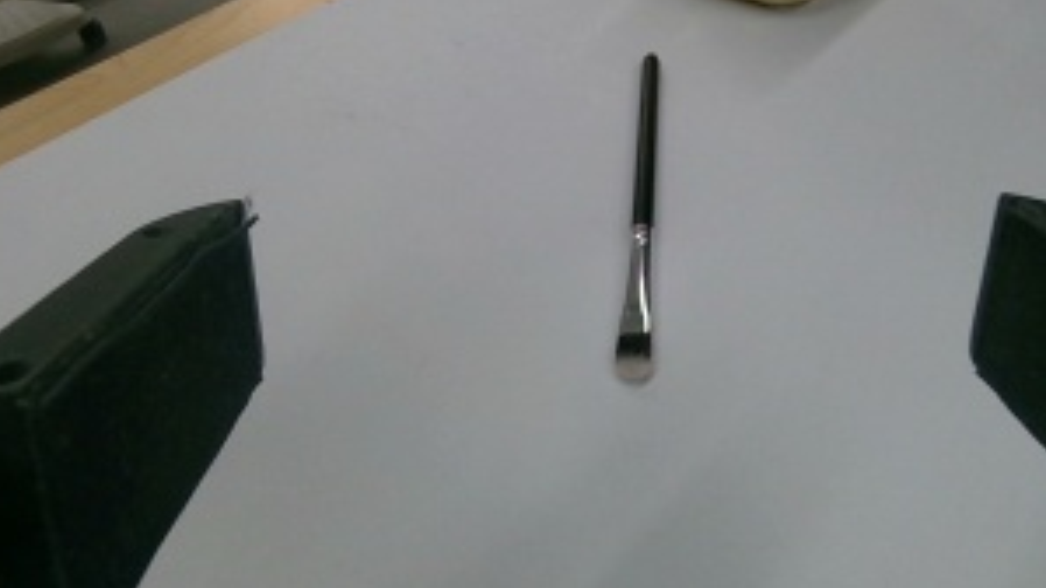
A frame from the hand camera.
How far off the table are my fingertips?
100 millimeters

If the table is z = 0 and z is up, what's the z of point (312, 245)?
0 millimeters

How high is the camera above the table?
183 millimeters

